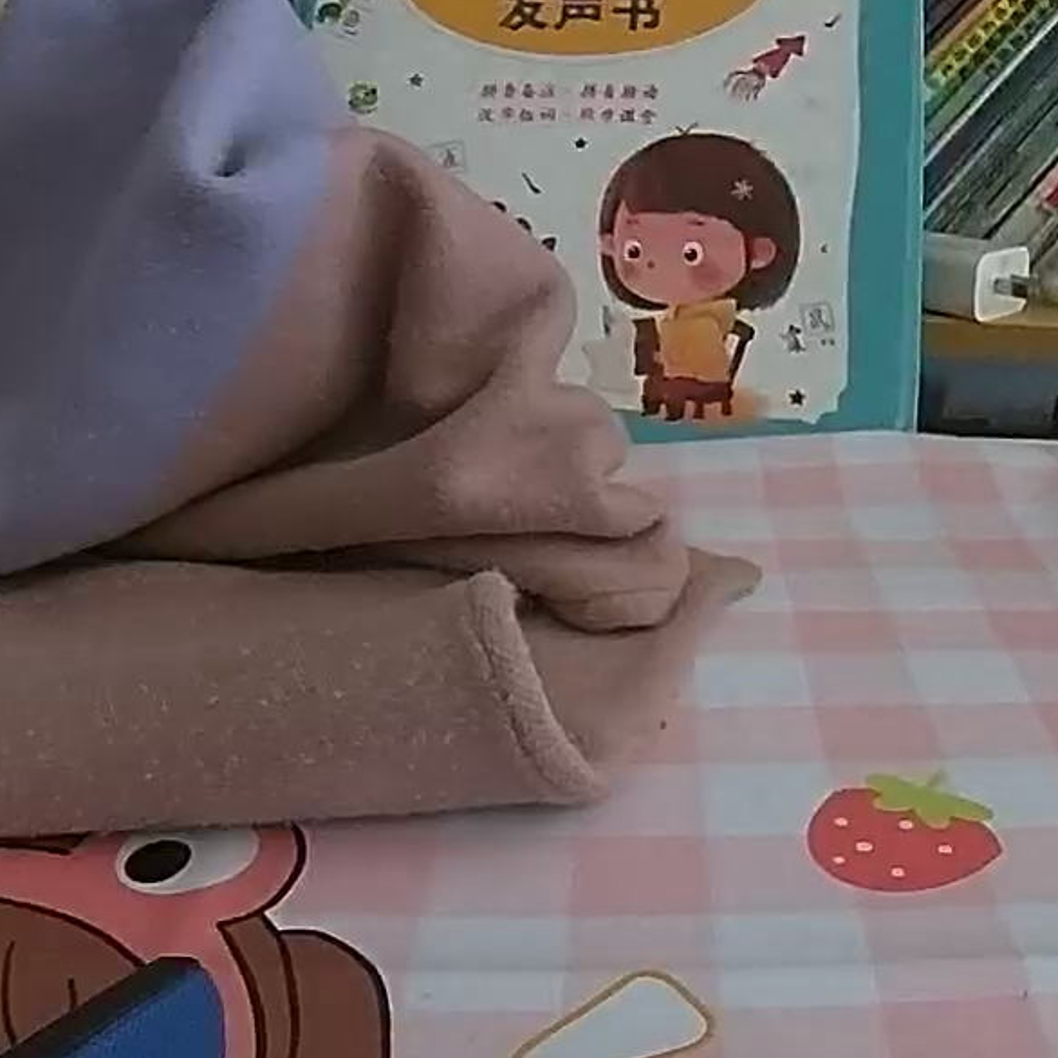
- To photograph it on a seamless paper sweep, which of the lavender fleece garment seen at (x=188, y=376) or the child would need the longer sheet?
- the lavender fleece garment
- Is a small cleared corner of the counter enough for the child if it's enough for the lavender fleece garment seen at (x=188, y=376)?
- yes
